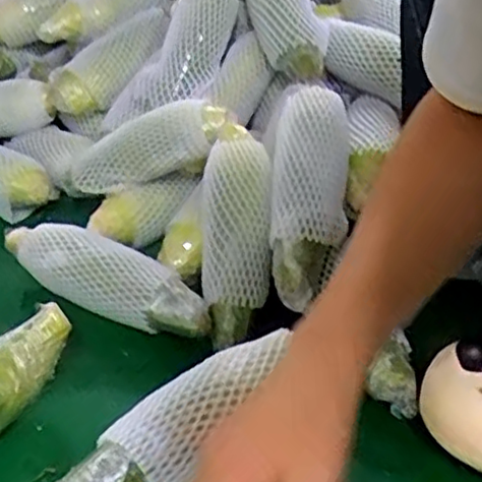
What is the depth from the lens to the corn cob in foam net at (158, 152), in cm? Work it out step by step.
Opposite edges: (71, 169), (225, 121)
Real size across the line of sight ≈ 18.7 cm
Size in pixels = √((225 - 71)² + (169 - 121)²) = 161 px
Focal length ≈ 680 px
Depth = focal length · real size / size in pixels = 680 · 18.7 / 161 = 79.0 cm
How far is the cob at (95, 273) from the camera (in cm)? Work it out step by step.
Opposite edges: (4, 235), (210, 323)
Real size across the line of sight ≈ 22.8 cm
Size in pixels = √((210 - 4)² + (323 - 235)²) = 224 px
Depth = focal length · real size / size in pixels = 680 · 22.8 / 224 = 69.2 cm
